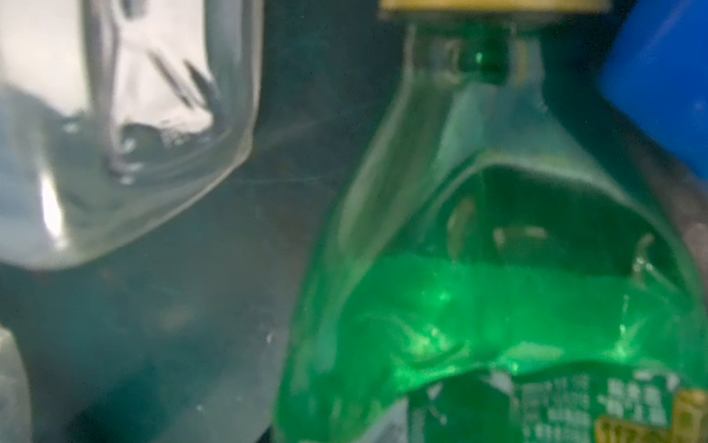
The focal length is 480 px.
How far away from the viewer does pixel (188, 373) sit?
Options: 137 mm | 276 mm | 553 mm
137 mm
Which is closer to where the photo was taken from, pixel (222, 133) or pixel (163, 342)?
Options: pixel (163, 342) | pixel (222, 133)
pixel (222, 133)
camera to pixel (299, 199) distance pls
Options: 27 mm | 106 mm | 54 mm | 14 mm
106 mm
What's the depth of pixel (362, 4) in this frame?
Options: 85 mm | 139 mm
85 mm
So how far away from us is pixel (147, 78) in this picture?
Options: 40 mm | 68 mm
68 mm
